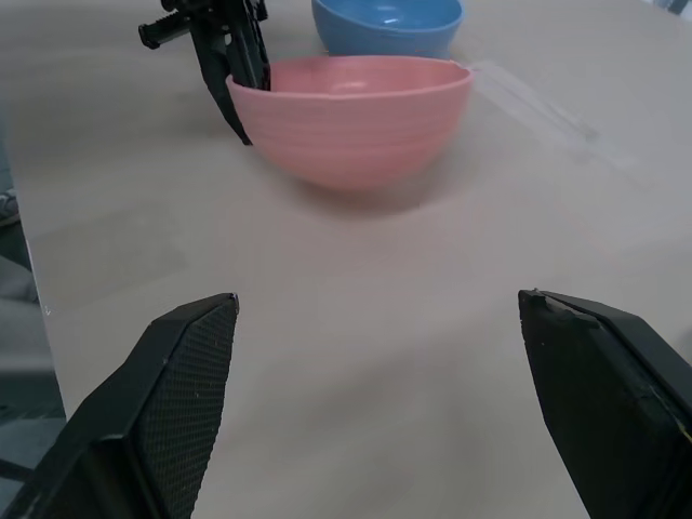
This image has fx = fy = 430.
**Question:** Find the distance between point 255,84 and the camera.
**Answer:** Close to 24.7 cm.

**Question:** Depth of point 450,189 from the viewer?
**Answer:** Maybe 30.0 cm.

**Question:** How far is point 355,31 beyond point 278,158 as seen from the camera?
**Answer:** Just about 8.7 cm.

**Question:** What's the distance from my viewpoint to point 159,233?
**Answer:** Close to 24.8 cm.

